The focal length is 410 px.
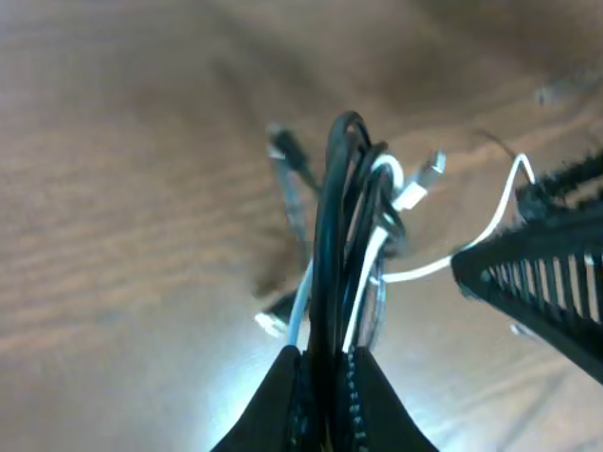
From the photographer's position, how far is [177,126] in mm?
300

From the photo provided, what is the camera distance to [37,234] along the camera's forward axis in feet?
0.928

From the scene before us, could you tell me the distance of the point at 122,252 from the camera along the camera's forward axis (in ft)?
0.947

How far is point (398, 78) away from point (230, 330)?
23.5cm

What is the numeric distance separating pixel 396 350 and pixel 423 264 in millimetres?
70

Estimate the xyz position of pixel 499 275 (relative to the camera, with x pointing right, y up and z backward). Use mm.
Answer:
(71, -18, -142)

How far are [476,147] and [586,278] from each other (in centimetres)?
23.7

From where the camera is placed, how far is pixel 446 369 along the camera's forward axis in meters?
0.311

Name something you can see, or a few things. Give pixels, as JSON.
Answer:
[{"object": "black cable", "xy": [338, 239]}]

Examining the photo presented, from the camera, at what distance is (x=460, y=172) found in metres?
0.325

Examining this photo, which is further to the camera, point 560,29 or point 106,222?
point 560,29

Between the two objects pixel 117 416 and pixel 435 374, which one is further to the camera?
pixel 435 374

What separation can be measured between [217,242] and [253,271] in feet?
0.107

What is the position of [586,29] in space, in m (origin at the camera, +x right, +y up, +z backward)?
(0.259, 0.179, -0.352)

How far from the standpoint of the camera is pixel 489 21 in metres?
0.340

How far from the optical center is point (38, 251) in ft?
0.926

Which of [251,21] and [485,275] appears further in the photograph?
[251,21]

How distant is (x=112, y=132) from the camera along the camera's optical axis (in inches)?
11.58
